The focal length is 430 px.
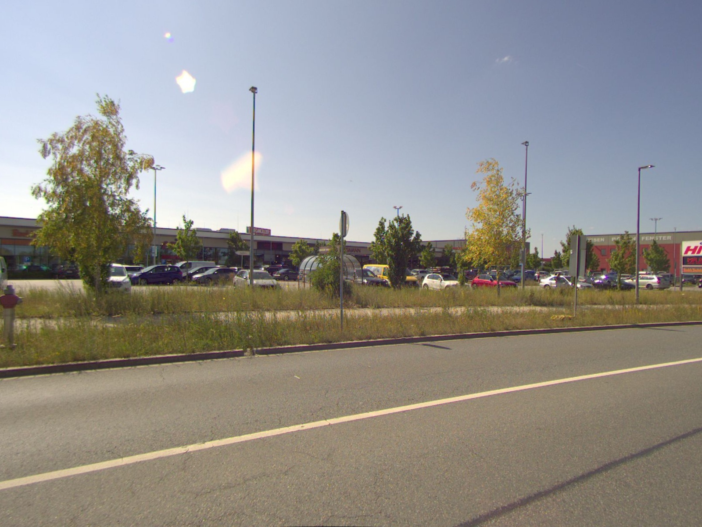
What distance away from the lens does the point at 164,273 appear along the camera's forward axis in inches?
1287

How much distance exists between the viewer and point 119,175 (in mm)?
14456

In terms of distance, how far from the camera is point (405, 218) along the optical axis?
26577 millimetres

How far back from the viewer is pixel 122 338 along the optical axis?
737 cm

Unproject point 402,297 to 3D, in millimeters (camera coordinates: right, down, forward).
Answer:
(2079, 1330, 17612)

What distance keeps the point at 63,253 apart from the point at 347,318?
347 inches

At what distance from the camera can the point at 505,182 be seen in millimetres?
22084

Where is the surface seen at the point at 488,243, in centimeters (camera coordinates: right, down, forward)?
(668, -96, 2142)

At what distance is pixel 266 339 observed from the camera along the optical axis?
320 inches

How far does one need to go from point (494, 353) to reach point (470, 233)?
15050 millimetres

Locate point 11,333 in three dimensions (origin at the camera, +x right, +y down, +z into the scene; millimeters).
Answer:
(-5771, 1145, 7069)

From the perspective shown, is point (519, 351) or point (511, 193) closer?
point (519, 351)

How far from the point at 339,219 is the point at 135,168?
23.8 ft

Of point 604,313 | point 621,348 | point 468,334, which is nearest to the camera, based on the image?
point 621,348

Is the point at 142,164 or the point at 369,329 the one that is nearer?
the point at 369,329

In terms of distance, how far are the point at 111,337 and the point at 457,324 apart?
794cm

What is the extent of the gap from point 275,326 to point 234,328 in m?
1.69

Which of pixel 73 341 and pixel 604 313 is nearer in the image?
pixel 73 341

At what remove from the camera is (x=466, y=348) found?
27.5 ft

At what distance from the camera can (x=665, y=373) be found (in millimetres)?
6596

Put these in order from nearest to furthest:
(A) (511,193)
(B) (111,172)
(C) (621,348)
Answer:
(C) (621,348) → (B) (111,172) → (A) (511,193)

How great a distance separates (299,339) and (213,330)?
5.63ft

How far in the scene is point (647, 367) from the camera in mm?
7002
